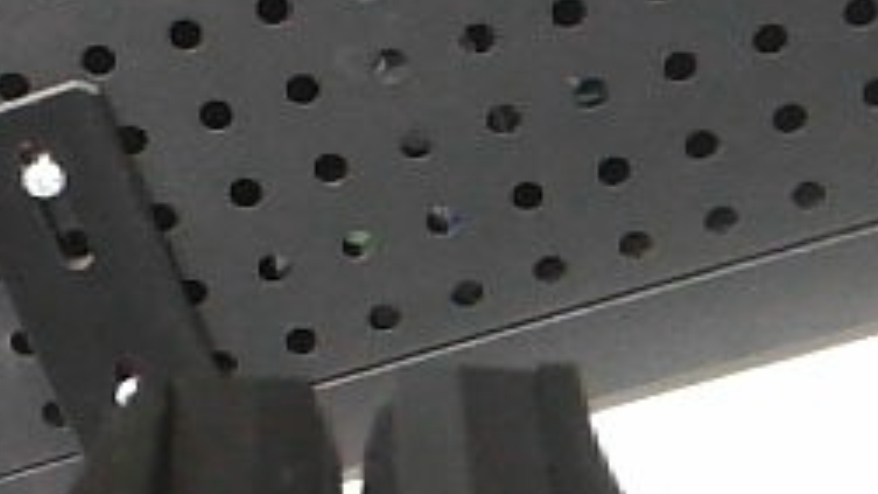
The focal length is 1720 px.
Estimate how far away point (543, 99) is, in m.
0.29
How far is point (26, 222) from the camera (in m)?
0.30
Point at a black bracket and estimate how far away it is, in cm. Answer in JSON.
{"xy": [54, 194], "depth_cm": 29.7}
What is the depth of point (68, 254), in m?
0.30
